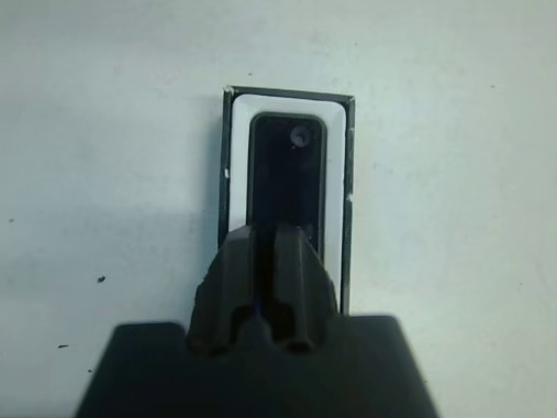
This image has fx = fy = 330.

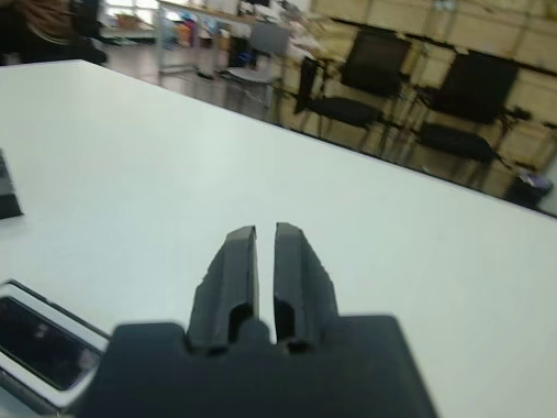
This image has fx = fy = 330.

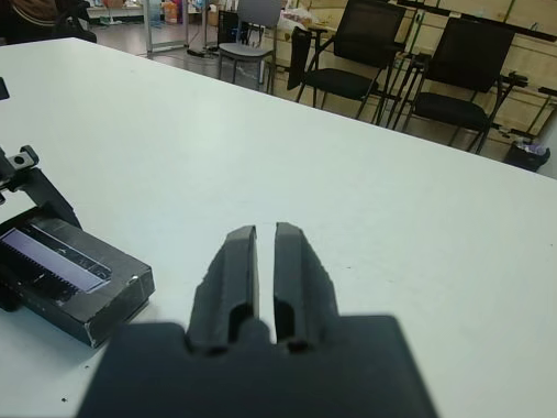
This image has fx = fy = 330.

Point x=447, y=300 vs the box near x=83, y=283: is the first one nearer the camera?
No.

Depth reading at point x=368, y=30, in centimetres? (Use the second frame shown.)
~250.6 centimetres.

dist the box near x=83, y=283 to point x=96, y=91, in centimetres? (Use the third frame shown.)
~46.7 centimetres.

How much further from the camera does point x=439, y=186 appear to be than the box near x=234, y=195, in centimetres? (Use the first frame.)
~3.7 centimetres.

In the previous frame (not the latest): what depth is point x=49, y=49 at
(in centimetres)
~209.1 centimetres.

